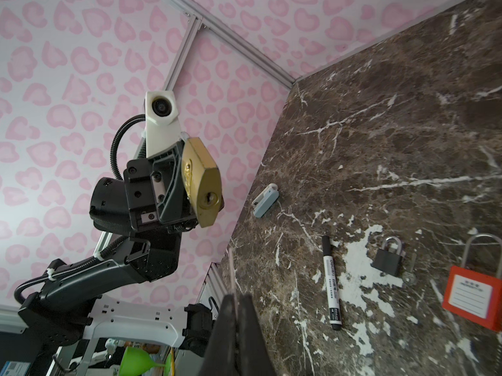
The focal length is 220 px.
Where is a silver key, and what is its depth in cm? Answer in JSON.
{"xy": [408, 275], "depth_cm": 28.7}
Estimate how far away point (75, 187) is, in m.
0.679
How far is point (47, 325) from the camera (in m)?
0.363
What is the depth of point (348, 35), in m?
0.558
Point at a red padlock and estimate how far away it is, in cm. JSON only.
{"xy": [477, 293], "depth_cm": 21.8}
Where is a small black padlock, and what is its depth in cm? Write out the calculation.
Pixel: (386, 262)
Edges: (383, 272), (399, 238)
Apparent size = √((399 − 383)² + (272 − 238)²) = 38 px
Real size ≈ 5.0 cm
Distance from the camera = focal length × real size ÷ apparent size = 220 × 5.0 ÷ 38 = 28.9 cm
